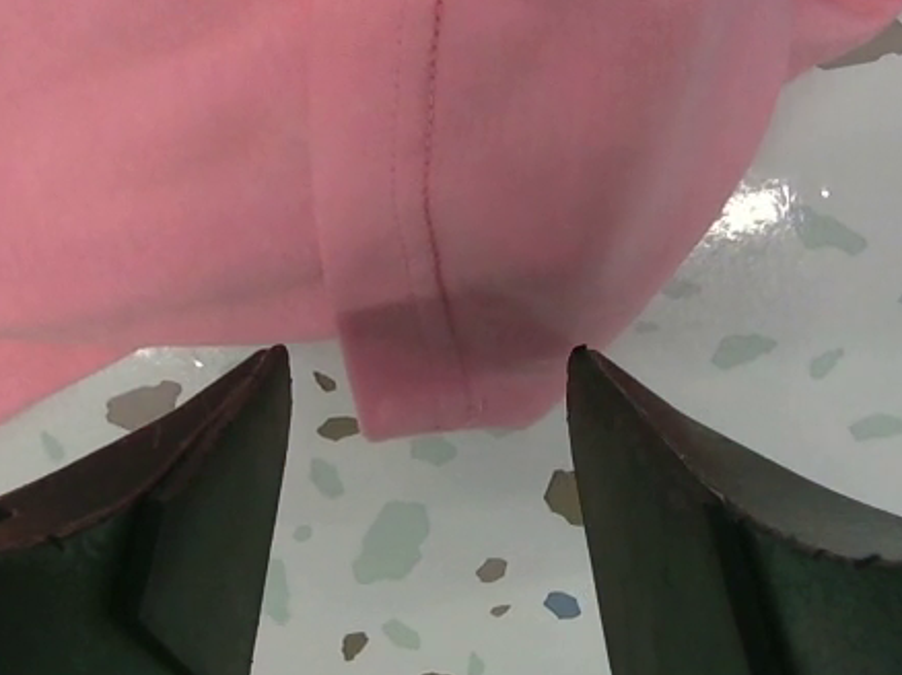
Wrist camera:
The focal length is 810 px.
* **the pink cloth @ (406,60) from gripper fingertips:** 0.06 metres.
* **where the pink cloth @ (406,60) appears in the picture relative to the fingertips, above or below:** Above.
